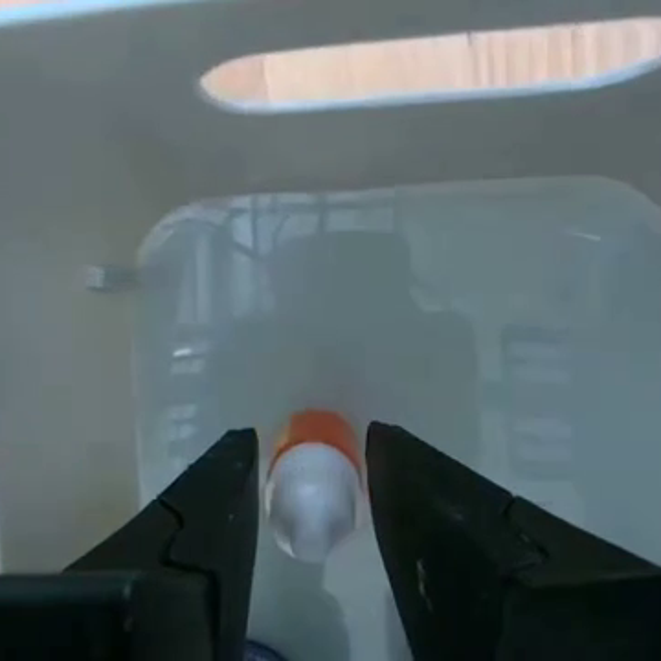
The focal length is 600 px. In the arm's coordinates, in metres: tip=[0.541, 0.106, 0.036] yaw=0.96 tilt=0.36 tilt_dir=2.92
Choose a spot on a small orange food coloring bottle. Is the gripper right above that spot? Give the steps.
Small orange food coloring bottle: at (314, 481)
Going straight down, the gripper lands at: (307, 442)
Offset right in the picture ~ 0.001 m
Offset up in the picture ~ -0.004 m
Picture right, in the arm's axes = (cos(yaw), sin(yaw)) = (cos(0.96), sin(0.96)) = (0.574, 0.819)
Picture up, in the arm's axes = (-sin(yaw), cos(yaw)) = (-0.819, 0.574)
Move = offset right * picture right + offset up * picture up = 0.001 * (0.574, 0.819) + (-0.004) * (-0.819, 0.574) = (0.004, -0.001) m
Target = tip + move = (0.541, 0.106) + (0.004, -0.001) = (0.545, 0.105) m
Length of the move = sqrt(0.004**2 + (-0.001)**2) = 0.004 m
Lined up (within 0.02 m)? 0.004 < 0.02, so yes
